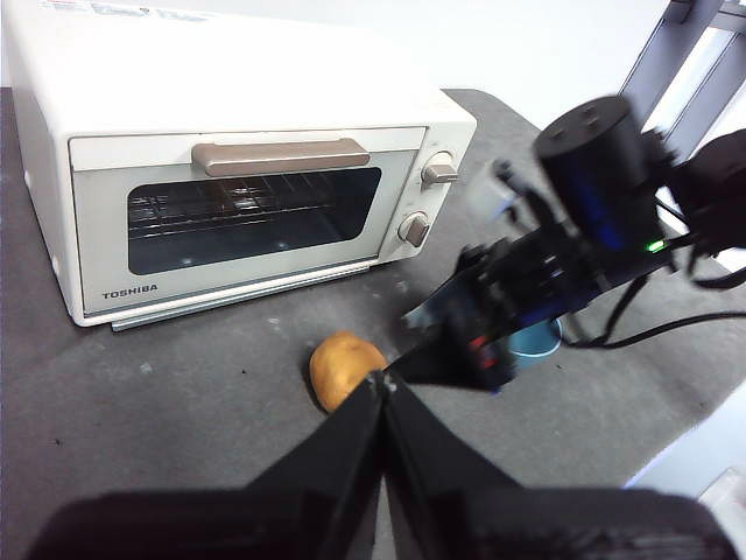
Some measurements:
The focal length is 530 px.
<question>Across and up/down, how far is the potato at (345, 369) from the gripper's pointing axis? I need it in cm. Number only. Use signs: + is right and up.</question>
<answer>(-3.1, -15.3)</answer>
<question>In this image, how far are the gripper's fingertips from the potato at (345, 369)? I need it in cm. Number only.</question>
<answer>32.3</answer>
